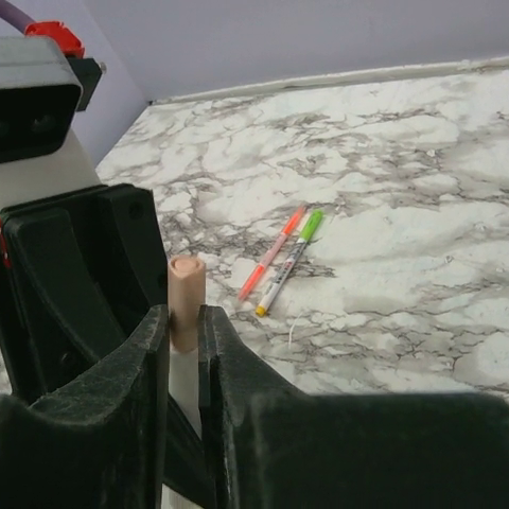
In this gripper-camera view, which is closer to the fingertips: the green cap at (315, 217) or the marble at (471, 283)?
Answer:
The marble.
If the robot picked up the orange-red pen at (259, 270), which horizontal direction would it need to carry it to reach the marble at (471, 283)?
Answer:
Right.
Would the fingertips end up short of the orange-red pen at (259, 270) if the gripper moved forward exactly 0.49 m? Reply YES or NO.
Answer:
NO.
